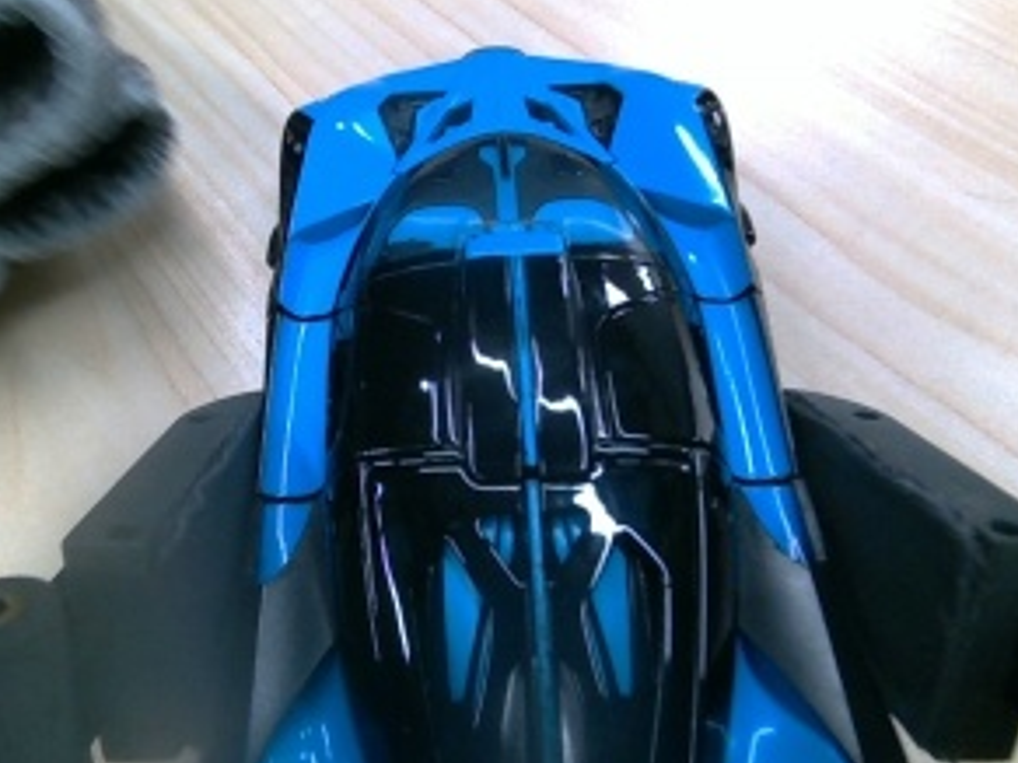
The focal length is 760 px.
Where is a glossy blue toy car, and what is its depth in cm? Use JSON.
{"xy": [526, 456], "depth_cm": 6.6}
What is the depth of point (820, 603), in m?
0.066
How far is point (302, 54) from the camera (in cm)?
16.3
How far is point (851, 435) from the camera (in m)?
0.078
